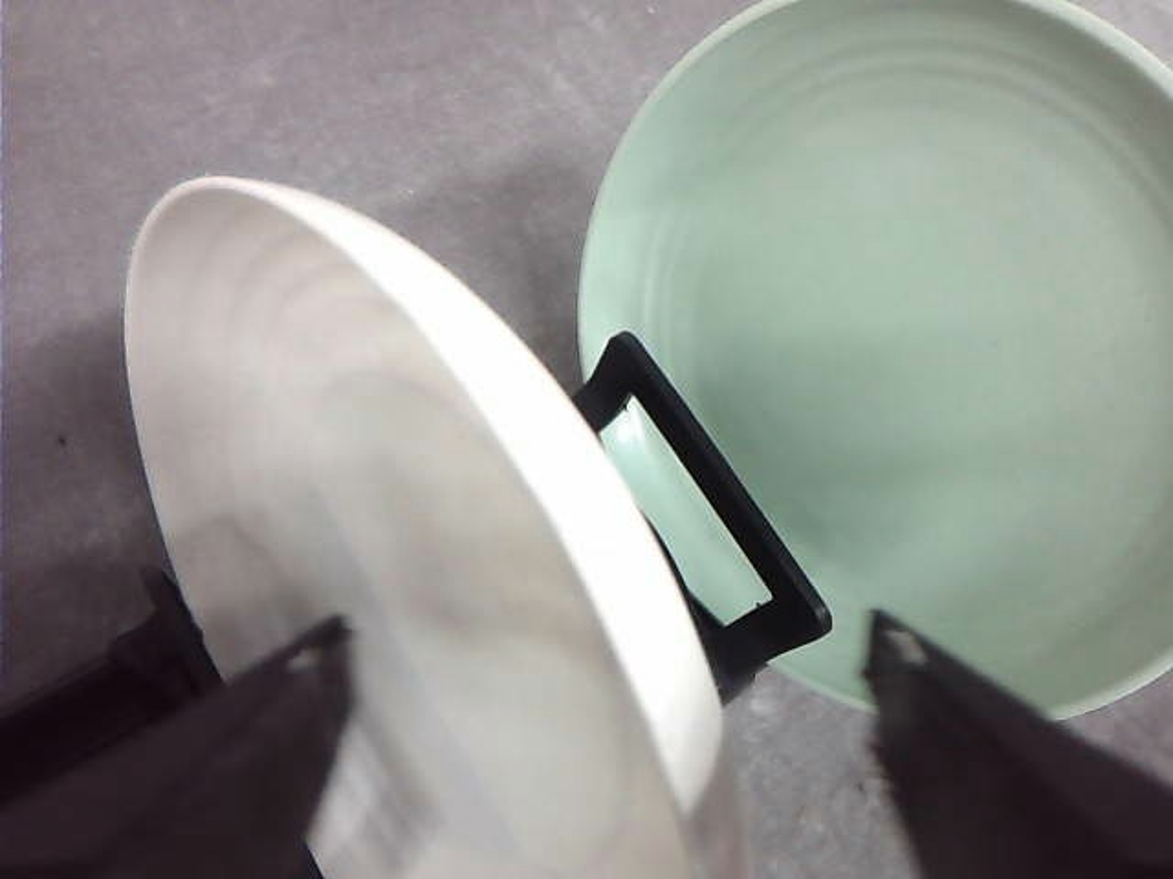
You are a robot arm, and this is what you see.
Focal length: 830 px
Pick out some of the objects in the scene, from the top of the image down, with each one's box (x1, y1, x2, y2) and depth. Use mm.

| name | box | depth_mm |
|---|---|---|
| green plate | [579, 0, 1173, 716] | 232 |
| white plate | [126, 178, 742, 879] | 193 |

